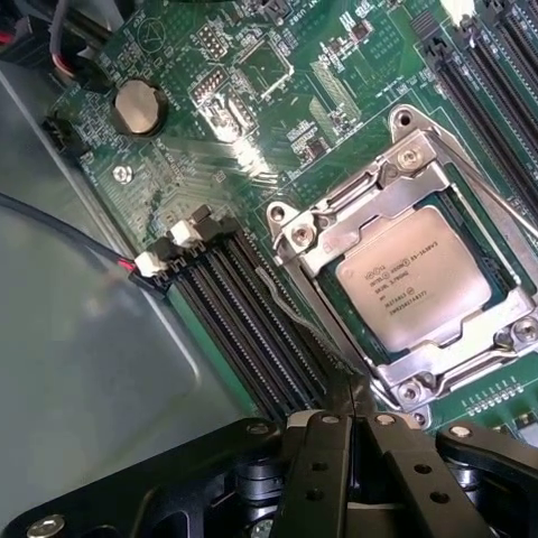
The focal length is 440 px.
width across the small silver-topped square cpu near (414,277): 4.3 cm
the small silver-topped square cpu near (414,277) distance to camera: 15.2 cm
the green motherboard near (293,101) z distance from camera: 16.0 cm
